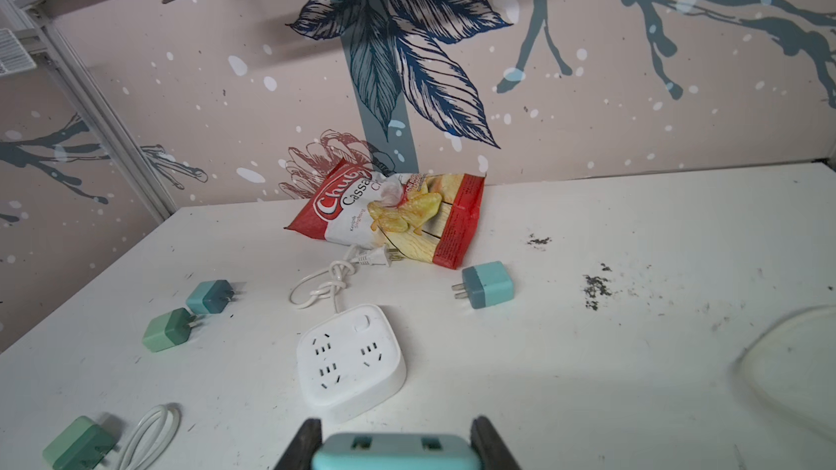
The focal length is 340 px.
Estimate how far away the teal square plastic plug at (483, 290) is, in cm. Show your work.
Actual span ≈ 4.3 cm
Edge pixels: (477, 265), (487, 305)
Span in the image = √((487 - 477)² + (305 - 265)²) = 41 px
Distance from the camera = focal length × actual span / span in the image = 340 × 4.3 / 41 = 35.7 cm
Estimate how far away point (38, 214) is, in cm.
61.6
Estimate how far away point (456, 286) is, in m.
0.393
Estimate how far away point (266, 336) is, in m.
0.412
